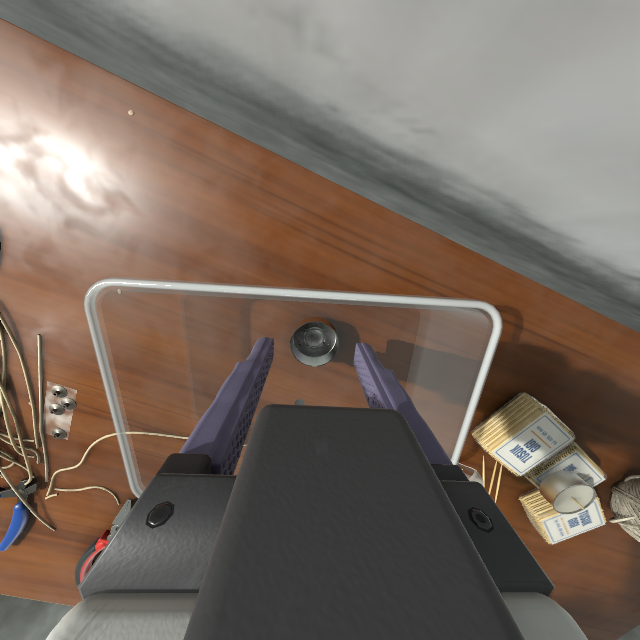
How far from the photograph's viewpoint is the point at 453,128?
0.106 metres

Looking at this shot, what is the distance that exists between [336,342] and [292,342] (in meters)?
0.036

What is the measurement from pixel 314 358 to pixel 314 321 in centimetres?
3.9

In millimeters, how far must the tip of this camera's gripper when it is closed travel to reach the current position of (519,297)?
177

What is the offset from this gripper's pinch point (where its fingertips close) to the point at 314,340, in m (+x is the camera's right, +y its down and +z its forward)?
(-0.001, -0.005, 0.025)

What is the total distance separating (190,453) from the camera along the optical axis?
70 millimetres

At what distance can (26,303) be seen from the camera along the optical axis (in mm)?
180

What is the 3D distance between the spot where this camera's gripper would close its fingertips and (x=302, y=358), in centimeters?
2.5

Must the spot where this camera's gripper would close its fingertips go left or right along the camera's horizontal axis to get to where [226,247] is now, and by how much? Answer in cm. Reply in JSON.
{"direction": "left", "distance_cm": 6.6}

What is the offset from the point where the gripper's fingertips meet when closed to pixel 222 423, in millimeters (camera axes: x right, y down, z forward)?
(-31, 15, -85)

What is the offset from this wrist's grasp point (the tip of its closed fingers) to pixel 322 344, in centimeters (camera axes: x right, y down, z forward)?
(0.6, -0.2, 2.6)

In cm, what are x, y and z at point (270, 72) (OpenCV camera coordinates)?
(-2.7, -13.4, 12.3)

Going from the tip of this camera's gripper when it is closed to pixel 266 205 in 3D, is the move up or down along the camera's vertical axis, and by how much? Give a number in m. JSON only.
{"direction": "up", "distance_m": 0.105}

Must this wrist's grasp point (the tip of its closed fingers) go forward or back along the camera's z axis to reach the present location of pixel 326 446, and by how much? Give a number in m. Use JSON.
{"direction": "back", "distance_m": 0.129}

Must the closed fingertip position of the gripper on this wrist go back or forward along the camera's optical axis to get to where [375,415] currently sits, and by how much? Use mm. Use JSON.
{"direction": "back", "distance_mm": 121}

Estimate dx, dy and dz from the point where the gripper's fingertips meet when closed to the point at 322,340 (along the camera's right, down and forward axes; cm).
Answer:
(0.6, -0.5, 2.4)

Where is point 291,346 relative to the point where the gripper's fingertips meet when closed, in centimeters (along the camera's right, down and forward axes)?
(-1.8, -0.2, 1.1)

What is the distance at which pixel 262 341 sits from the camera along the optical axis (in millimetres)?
153

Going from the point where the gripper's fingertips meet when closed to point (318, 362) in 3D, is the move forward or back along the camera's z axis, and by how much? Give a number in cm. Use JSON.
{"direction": "forward", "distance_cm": 2.0}

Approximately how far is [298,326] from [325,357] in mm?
37
